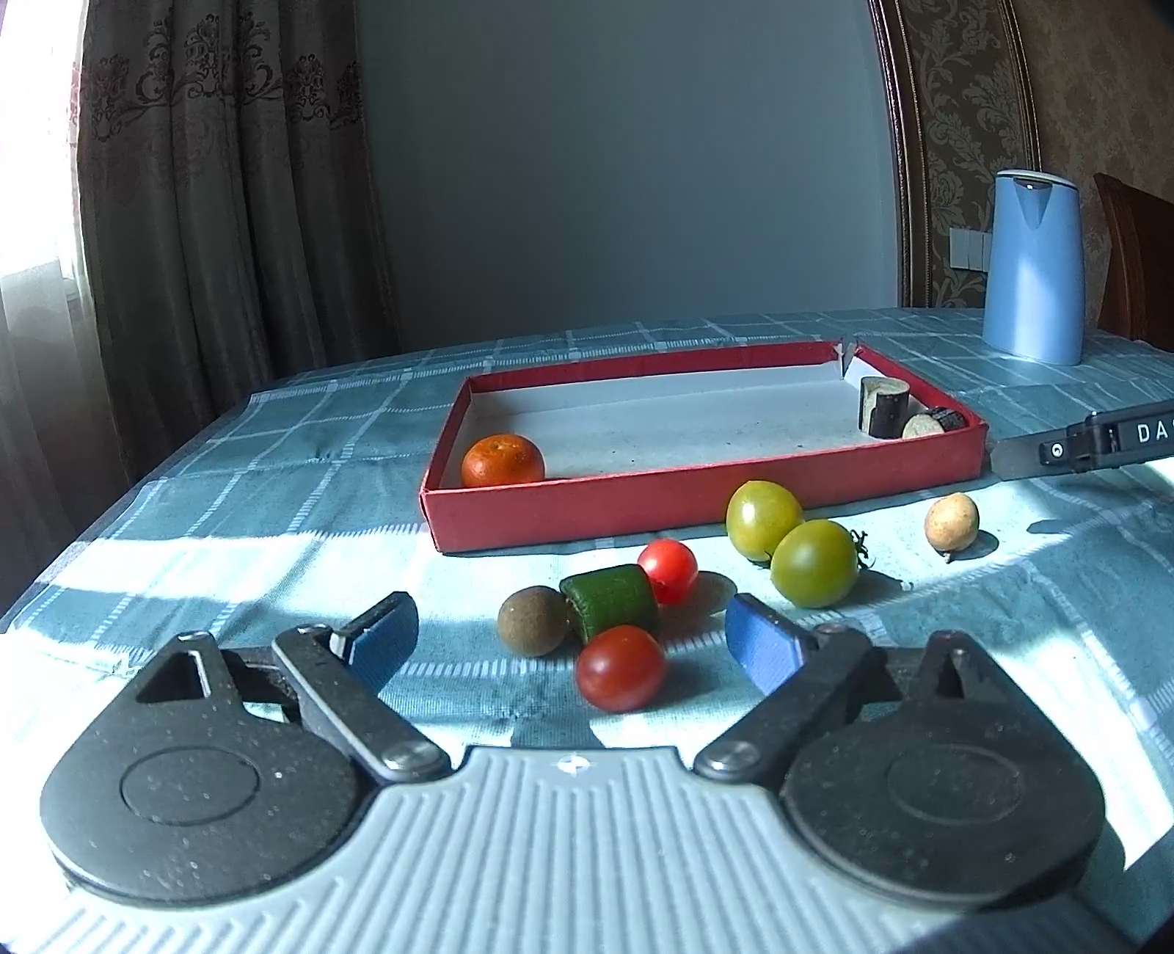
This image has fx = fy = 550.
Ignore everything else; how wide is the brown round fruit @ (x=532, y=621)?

About 1.0 inches.

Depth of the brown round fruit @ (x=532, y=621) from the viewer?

About 7.2 inches.

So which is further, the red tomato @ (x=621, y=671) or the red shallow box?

The red shallow box.

